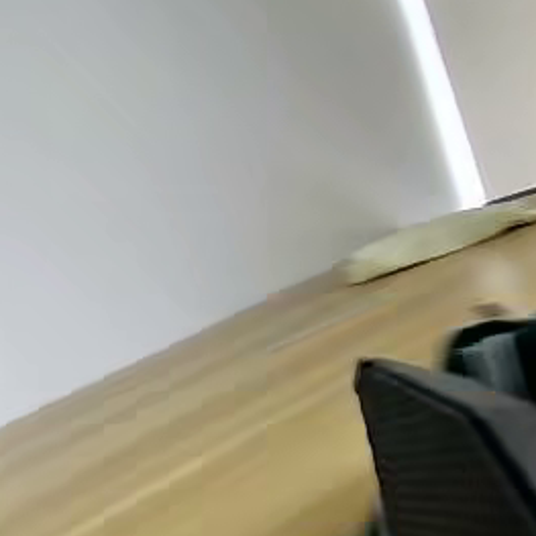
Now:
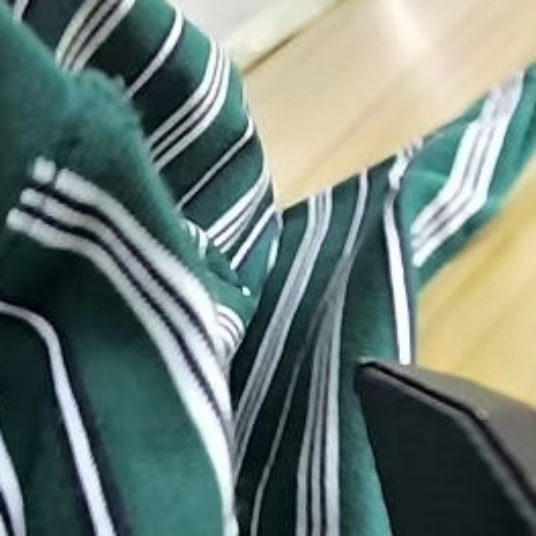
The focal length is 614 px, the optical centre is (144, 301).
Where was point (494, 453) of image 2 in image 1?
on the gripper
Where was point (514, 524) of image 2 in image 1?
on the gripper
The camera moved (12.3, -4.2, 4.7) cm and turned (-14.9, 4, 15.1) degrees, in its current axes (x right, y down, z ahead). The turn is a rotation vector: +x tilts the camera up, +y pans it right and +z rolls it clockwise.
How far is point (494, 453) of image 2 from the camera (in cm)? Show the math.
Same point in image 1: it moves with the camera, so can't triangulate
Depth: about 6.6 cm
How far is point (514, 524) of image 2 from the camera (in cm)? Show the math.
Same point in image 1: it moves with the camera, so can't triangulate
Depth: about 6.0 cm
